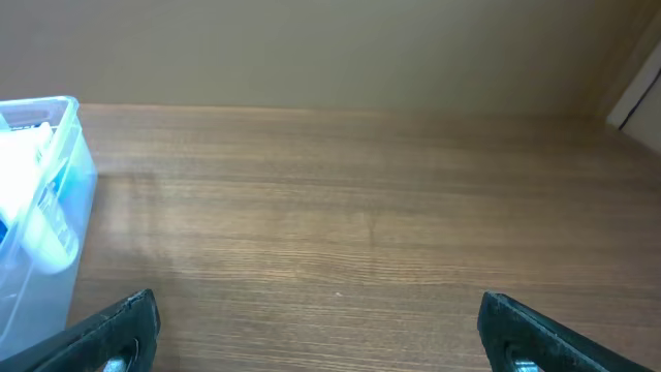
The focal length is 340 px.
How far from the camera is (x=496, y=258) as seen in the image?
0.335 meters

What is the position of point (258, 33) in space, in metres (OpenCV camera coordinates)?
(-0.110, -0.242, 0.534)

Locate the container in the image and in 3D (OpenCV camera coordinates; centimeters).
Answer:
[46, 207], at (-22.0, 1.8, 26.0)

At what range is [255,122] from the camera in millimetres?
559

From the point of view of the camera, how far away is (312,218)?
14.70 inches

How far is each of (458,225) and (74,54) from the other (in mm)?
653

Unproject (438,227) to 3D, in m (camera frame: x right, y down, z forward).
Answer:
(0.122, 0.048, 0.369)

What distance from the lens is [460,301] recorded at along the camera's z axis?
11.57 inches

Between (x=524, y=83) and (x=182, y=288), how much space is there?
2.011 feet

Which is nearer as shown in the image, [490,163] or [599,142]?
[490,163]

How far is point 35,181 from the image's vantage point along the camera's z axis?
0.249m

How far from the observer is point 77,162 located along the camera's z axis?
13.57 inches

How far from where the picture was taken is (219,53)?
552mm

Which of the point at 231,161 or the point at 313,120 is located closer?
the point at 231,161

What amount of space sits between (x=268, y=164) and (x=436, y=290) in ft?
0.879

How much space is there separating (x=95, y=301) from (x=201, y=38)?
1.387 feet

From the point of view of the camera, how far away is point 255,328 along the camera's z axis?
266mm

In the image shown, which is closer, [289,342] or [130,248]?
[289,342]
